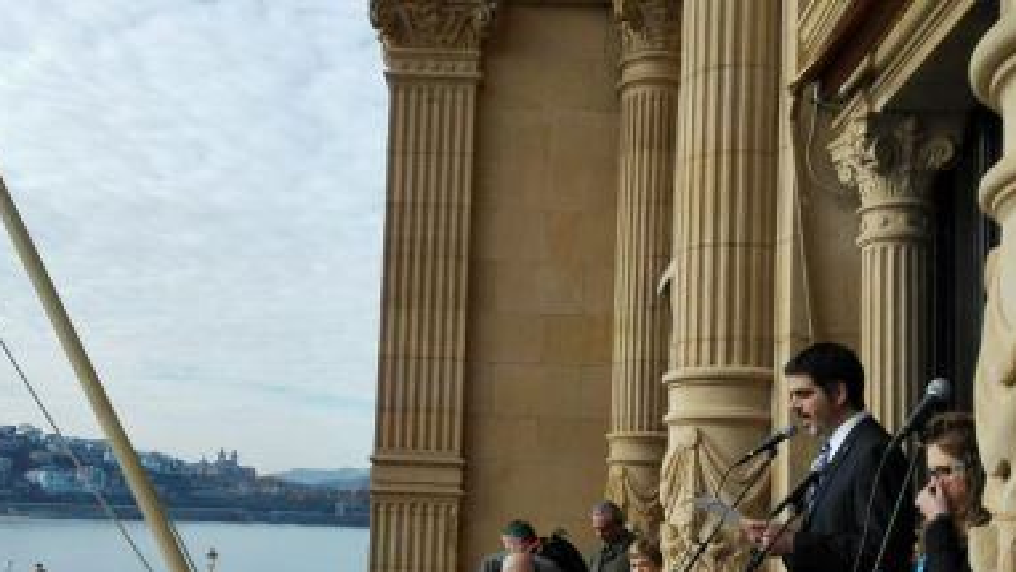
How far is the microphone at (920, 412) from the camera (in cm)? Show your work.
Opposite edges: (942, 377), (900, 441)
Physical size parallel to the image plane ~ 20.9 cm
Size in pixels = sqrt((942 - 900)**2 + (441 - 377)**2) = 77 px
Focal length ~ 1400 px
Depth = focal length * physical size / size in pixels = 1400 * 20.9 / 77 = 380.0 cm
